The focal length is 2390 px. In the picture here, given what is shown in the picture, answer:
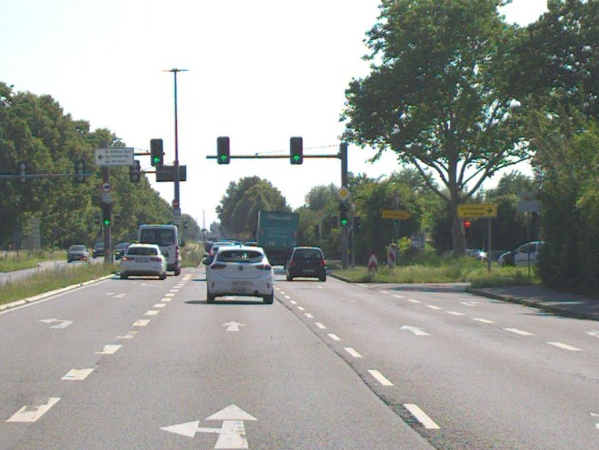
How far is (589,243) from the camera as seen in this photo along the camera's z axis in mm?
76659

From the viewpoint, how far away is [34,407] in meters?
21.5

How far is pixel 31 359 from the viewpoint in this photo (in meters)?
28.8

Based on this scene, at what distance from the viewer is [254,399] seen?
22.8 metres

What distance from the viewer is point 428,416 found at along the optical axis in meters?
21.1
